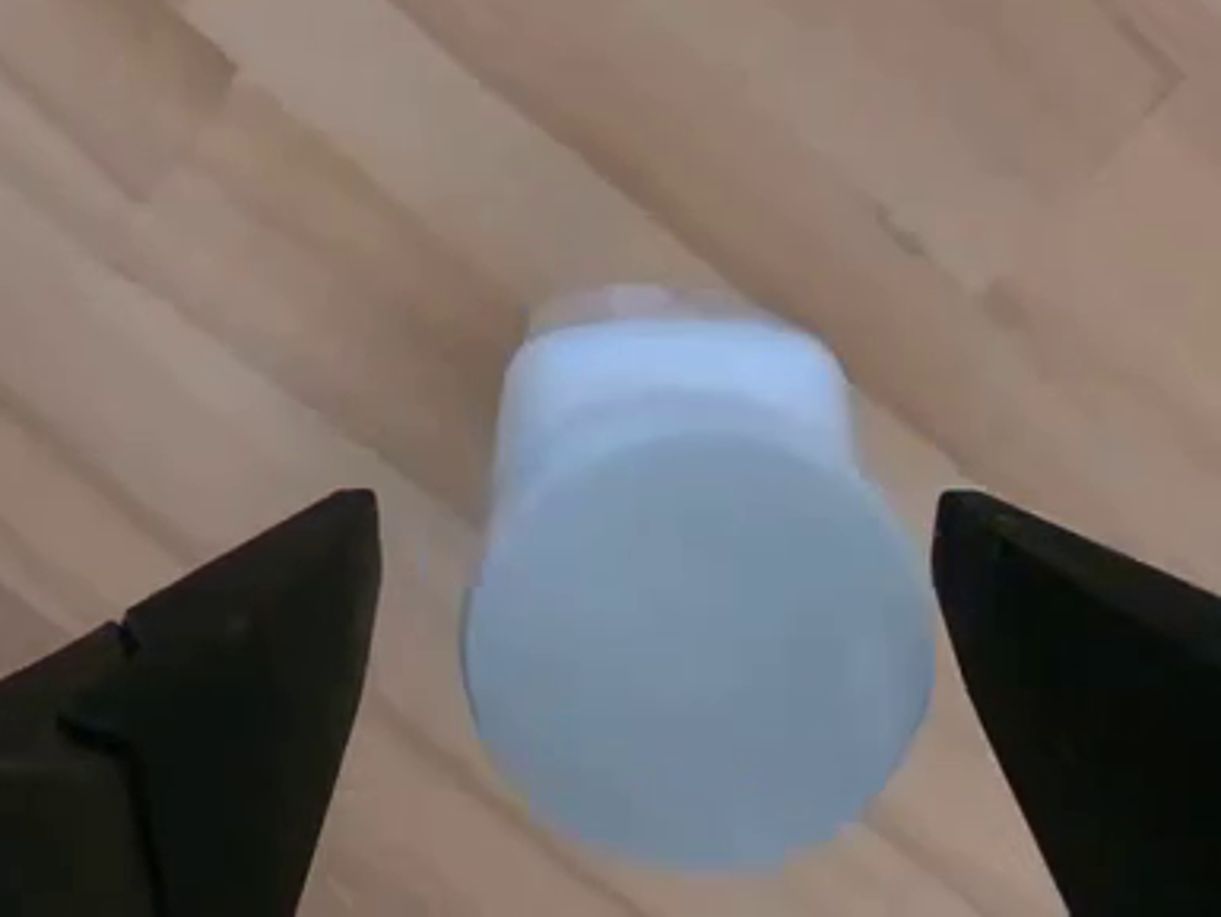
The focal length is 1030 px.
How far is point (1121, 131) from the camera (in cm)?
16.1
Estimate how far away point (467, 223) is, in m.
0.163
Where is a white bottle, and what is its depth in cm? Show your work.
Pixel: (683, 572)
Edge pixels: (484, 543), (934, 619)
Apparent span = sqrt((934 - 484)^2 + (619 - 543)^2) = 456 px
Actual span: about 3.9 cm
Depth = focal length * actual span / apparent span = 1030 * 3.9 / 456 = 8.8 cm
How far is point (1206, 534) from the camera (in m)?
0.169
